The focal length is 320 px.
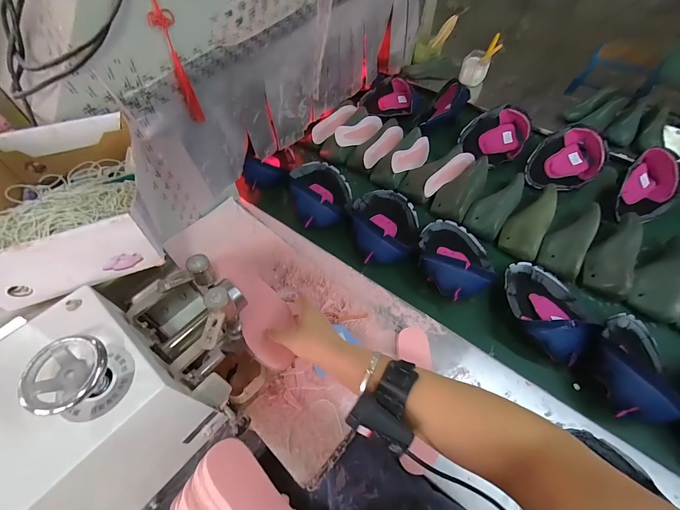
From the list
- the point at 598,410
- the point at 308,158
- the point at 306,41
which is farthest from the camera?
the point at 308,158

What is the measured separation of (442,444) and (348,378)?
0.121m

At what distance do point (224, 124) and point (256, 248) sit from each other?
27.9cm

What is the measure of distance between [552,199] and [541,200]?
24 mm

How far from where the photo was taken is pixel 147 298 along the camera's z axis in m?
0.442

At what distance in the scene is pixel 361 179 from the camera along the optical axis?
91.6 centimetres

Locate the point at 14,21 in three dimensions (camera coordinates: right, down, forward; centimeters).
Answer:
(-46.0, -33.1, 45.4)

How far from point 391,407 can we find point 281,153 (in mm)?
813

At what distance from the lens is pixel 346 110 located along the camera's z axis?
101.0cm

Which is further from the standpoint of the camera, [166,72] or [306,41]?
[306,41]

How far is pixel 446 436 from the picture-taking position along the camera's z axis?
1.108 ft

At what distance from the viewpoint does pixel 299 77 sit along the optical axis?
0.805 metres

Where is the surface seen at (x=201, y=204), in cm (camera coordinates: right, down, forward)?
(-32.6, -11.8, 75.8)

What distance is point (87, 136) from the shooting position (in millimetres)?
470

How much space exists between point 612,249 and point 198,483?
35.47 inches

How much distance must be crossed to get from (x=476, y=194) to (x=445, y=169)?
105 millimetres

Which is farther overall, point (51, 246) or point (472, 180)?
point (472, 180)

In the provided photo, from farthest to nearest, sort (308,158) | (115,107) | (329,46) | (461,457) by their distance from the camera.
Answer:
(308,158) > (329,46) > (115,107) > (461,457)

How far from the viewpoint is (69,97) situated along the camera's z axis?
467 millimetres

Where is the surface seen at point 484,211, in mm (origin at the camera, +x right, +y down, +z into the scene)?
(362, -110, 802)

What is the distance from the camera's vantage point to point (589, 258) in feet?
2.458

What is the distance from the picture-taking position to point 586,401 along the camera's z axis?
1.940ft
